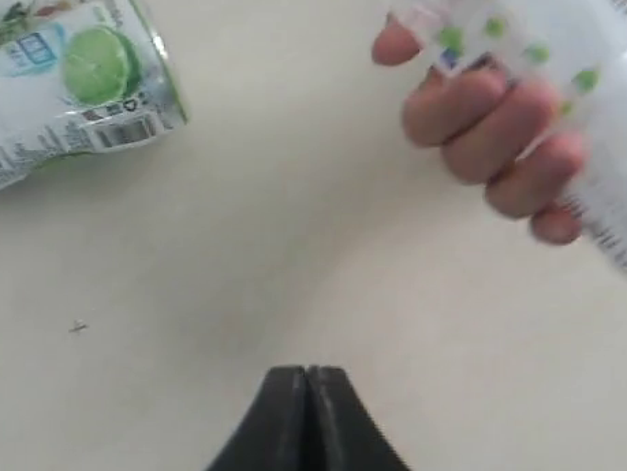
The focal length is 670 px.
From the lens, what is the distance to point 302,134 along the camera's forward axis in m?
0.378

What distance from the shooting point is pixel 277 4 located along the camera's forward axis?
1.255 feet

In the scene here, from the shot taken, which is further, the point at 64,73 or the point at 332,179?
the point at 332,179

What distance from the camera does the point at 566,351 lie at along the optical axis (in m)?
0.388

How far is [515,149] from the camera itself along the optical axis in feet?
0.685

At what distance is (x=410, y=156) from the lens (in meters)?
0.386

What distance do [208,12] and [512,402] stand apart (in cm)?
27.7

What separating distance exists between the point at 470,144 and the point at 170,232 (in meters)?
0.197

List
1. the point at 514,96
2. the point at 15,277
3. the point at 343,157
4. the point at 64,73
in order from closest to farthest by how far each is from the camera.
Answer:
the point at 514,96, the point at 64,73, the point at 15,277, the point at 343,157

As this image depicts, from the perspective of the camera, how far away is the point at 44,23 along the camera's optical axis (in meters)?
0.308

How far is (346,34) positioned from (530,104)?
0.683 ft

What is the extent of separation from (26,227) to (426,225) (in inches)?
8.54

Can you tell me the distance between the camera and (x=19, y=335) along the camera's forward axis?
13.65 inches

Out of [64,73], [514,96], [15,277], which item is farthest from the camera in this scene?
[15,277]

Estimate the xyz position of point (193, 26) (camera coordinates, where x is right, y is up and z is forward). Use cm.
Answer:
(-6.7, 11.6, 37.5)

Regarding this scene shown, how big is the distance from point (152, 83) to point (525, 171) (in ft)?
0.569

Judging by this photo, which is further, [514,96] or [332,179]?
[332,179]

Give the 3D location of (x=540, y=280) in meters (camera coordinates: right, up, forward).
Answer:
(0.130, -0.026, 0.390)

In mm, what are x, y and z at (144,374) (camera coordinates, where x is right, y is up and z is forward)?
(-89, -73, 354)

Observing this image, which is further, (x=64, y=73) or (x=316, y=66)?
(x=316, y=66)

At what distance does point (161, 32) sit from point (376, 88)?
0.124m

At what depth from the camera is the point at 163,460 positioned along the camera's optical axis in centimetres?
35.2

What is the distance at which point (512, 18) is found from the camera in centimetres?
19.9
